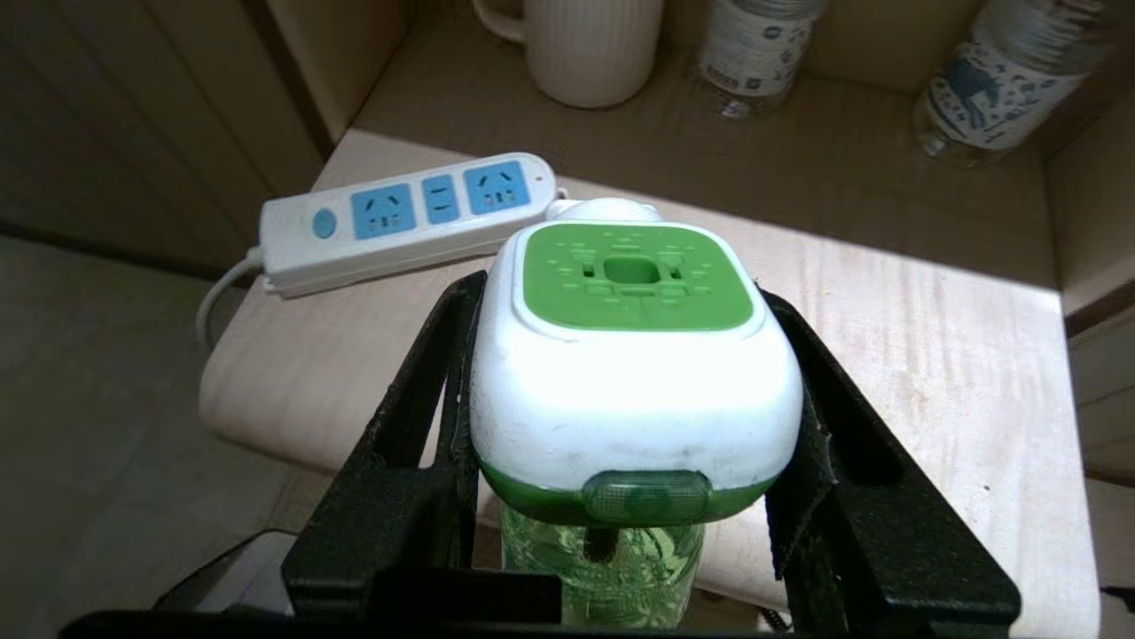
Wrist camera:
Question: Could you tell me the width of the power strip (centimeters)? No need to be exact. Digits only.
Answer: 6

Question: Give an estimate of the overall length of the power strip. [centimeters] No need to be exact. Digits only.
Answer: 17

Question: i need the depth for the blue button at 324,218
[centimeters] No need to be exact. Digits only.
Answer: 34

